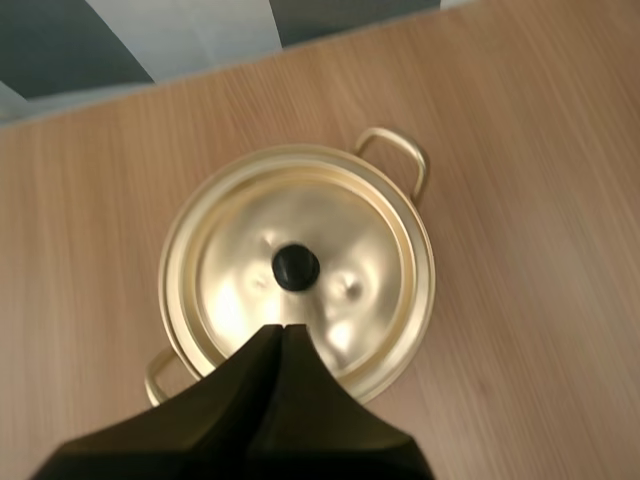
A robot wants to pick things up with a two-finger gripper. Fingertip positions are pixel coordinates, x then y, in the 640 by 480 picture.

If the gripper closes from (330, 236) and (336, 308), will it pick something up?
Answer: No

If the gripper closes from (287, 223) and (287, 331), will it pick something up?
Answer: Yes

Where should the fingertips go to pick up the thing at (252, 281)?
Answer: [[268, 323], [320, 224]]

